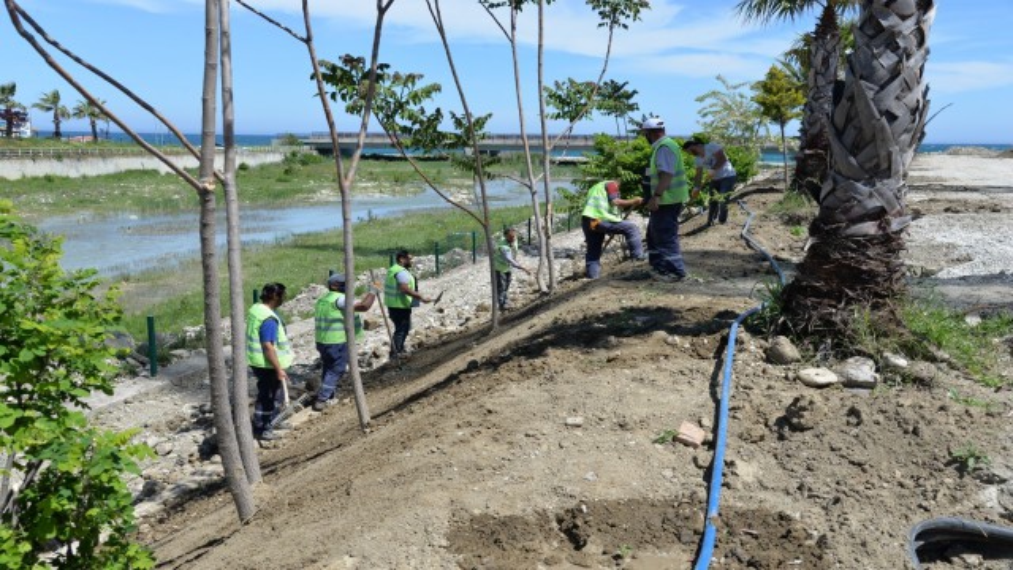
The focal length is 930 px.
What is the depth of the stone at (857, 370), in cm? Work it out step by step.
Edges: (836, 371), (876, 371)
Real size ≈ 24.7 cm
Size in pixels = 876 − 836 = 40 px
Distance from the camera = focal length × real size / size in pixels = 930 × 24.7 / 40 = 574.3 cm
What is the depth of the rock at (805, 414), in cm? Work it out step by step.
Edges: (784, 413), (826, 413)
Real size ≈ 24.0 cm
Size in pixels = 826 − 784 = 42 px
Distance from the camera = focal length × real size / size in pixels = 930 × 24.0 / 42 = 531.4 cm
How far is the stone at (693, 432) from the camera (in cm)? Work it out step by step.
Edges: (677, 428), (706, 439)
Real size ≈ 17.8 cm
Size in pixels = √((706 − 677)² + (439 − 428)²) = 31 px
Distance from the camera = focal length × real size / size in pixels = 930 × 17.8 / 31 = 534.0 cm
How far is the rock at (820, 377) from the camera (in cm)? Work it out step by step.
Edges: (796, 377), (839, 377)
Real size ≈ 26.6 cm
Size in pixels = 839 − 796 = 43 px
Distance from the camera = focal length × real size / size in pixels = 930 × 26.6 / 43 = 575.3 cm
